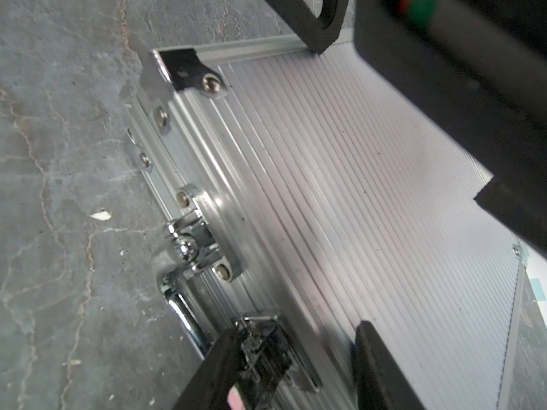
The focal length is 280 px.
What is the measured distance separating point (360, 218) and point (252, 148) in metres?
0.05

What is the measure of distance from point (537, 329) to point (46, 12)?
1.807ft

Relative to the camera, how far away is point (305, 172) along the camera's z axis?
106 mm

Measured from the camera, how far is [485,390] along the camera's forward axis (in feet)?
0.44

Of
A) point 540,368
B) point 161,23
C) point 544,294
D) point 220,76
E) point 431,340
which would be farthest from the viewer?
point 544,294

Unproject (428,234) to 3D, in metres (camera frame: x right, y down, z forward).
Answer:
(0.084, 0.015, 0.146)

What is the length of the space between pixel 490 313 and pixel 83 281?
0.690ft

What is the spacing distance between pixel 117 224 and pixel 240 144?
0.233 feet

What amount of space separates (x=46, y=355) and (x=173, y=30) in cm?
16.2

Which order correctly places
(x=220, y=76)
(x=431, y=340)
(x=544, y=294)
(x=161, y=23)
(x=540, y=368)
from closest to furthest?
(x=220, y=76) → (x=431, y=340) → (x=161, y=23) → (x=540, y=368) → (x=544, y=294)

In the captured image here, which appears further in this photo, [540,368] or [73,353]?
[540,368]

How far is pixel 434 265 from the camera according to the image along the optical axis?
140mm

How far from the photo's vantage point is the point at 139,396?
11.6cm

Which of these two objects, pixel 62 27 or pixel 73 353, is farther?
pixel 62 27

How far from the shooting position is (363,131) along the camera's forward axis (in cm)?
13.9

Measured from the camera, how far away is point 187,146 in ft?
0.29

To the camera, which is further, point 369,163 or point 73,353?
point 369,163

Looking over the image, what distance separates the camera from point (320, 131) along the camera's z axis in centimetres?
11.9

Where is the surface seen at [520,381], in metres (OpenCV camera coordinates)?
(0.262, 0.174, 0.287)

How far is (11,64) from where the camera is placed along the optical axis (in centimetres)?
12.2

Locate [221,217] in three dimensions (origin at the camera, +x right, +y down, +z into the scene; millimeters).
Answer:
(-16, 3, 91)

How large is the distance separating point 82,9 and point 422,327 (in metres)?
0.21

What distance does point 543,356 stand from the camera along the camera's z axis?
333 millimetres
